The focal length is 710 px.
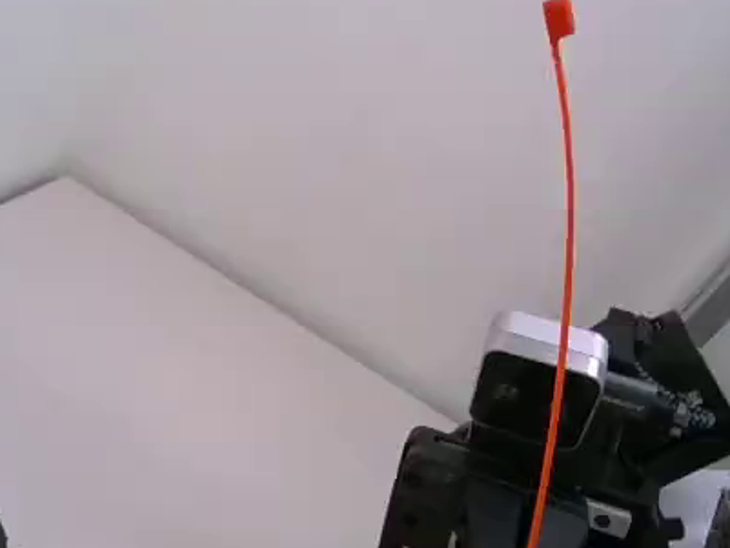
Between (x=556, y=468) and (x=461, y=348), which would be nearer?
(x=556, y=468)

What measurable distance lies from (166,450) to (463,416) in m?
0.478

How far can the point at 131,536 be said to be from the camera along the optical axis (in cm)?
56.5

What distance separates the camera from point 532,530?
0.248m

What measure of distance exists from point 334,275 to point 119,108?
35.9 centimetres

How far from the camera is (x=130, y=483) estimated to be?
0.604 metres

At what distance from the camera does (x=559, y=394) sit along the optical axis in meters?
0.239

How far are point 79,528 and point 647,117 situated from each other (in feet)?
2.416

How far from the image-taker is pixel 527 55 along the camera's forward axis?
2.748 ft

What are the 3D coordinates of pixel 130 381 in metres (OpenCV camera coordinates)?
(-0.235, 0.107, 0.705)

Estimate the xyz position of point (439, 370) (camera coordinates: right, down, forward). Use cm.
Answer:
(10.3, 13.4, 99.0)

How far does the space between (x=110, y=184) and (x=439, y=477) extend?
810 mm

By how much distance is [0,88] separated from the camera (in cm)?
71.2

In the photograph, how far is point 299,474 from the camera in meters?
0.739

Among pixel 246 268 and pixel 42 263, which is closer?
pixel 42 263

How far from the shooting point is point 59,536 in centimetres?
52.7

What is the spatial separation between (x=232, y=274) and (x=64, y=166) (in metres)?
0.269

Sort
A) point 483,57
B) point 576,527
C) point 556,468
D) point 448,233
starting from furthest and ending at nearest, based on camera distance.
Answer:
1. point 448,233
2. point 483,57
3. point 556,468
4. point 576,527

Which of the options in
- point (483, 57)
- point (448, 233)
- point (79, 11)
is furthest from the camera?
point (448, 233)

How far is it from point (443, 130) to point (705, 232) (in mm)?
347

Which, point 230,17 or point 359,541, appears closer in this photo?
point 359,541

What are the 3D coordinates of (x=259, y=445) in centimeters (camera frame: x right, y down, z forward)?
(-11.0, 17.9, 74.0)

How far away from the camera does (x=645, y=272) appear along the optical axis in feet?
2.967
